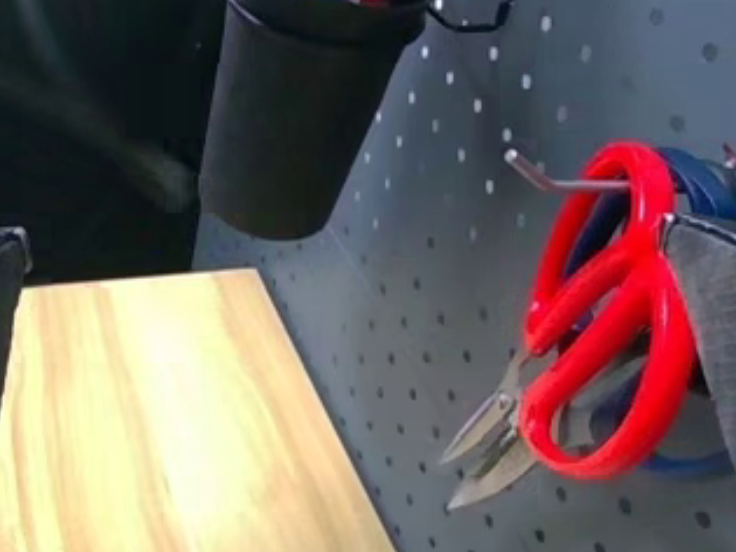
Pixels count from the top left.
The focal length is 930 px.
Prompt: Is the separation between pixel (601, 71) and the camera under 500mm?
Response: yes

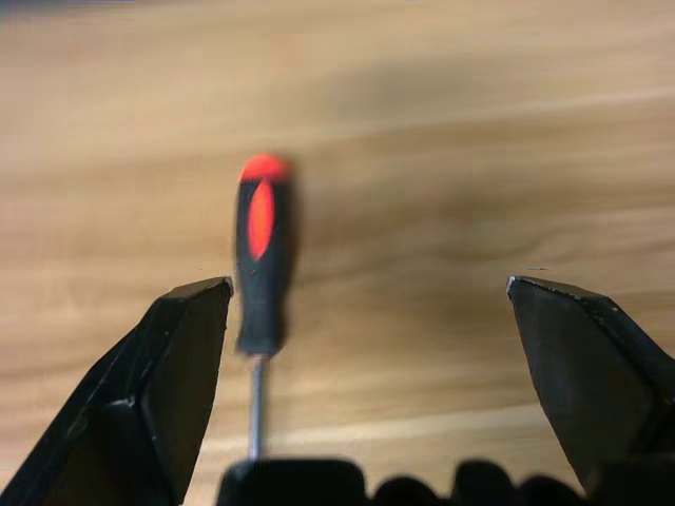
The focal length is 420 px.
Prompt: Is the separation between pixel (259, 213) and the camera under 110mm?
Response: no

